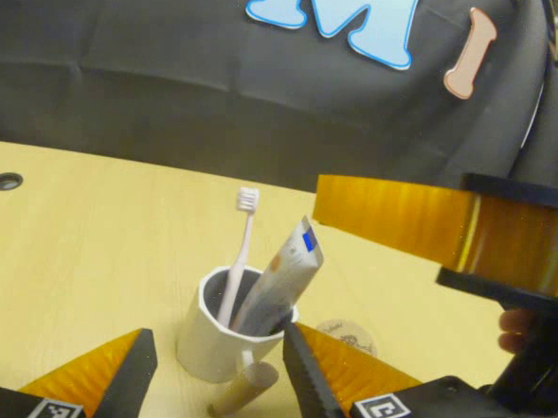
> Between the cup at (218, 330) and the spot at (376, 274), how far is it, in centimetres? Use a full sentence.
The actual distance between the spot at (376, 274) and the cup at (218, 330) is close to 40.4 centimetres.
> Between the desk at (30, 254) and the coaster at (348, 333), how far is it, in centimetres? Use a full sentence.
The actual distance between the coaster at (348, 333) and the desk at (30, 254) is close to 41.3 centimetres.
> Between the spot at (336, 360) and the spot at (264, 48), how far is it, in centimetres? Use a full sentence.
The actual distance between the spot at (264, 48) and the spot at (336, 360) is close to 61.7 centimetres.
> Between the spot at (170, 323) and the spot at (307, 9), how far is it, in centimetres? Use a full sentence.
The actual distance between the spot at (307, 9) and the spot at (170, 323) is close to 68.5 centimetres.
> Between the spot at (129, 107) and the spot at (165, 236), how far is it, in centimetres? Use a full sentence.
The actual distance between the spot at (165, 236) and the spot at (129, 107) is close to 33.5 centimetres.
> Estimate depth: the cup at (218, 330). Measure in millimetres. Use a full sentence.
The cup at (218, 330) is at a depth of 196 millimetres.
